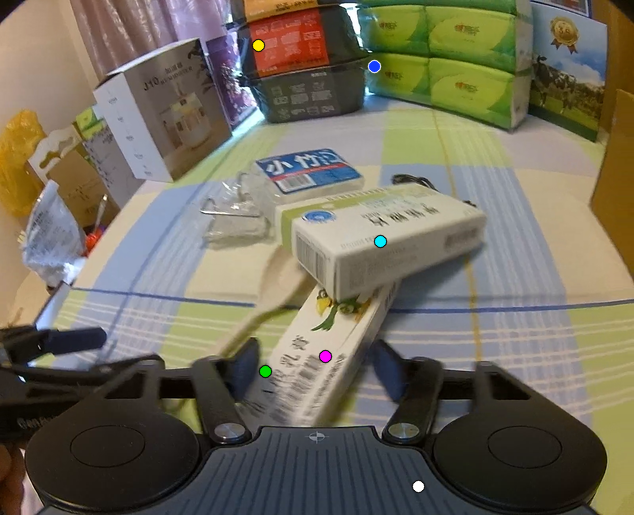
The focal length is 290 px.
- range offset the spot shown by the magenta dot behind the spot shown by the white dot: 8.6 centimeters
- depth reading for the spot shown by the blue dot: 39.9 centimeters
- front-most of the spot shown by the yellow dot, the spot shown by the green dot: The spot shown by the green dot
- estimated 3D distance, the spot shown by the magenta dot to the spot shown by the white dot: 8.7 centimeters
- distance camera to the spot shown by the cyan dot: 14.3 centimeters
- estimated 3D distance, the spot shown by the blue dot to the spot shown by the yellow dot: 19.7 centimeters
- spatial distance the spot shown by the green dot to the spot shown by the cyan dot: 8.2 centimeters
